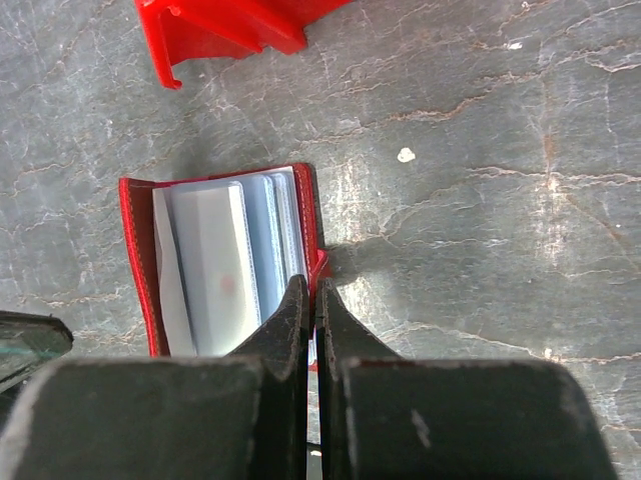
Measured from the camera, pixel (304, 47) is 17.3 cm away.
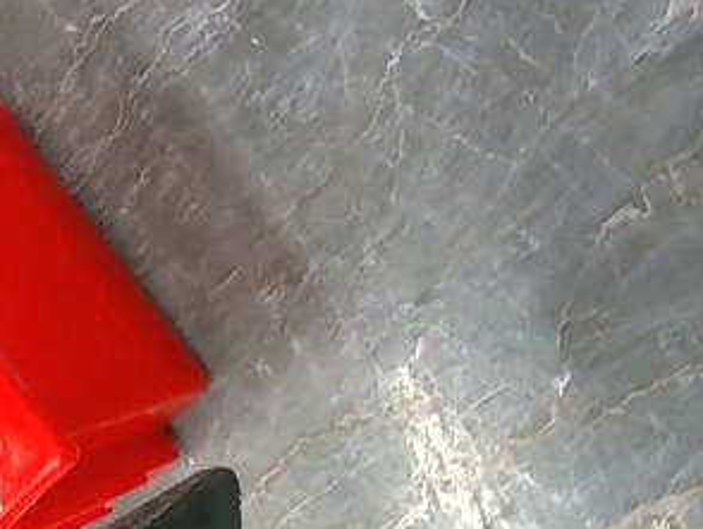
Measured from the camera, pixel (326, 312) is 25.3 cm away.
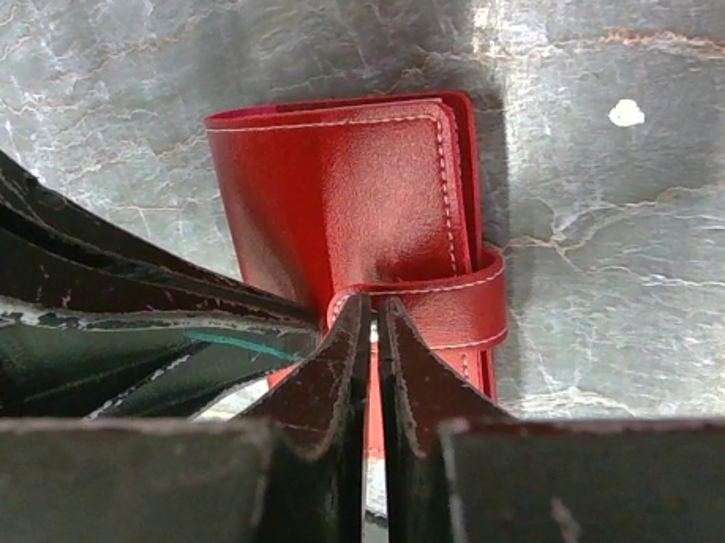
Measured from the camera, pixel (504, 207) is 15.8 cm away.
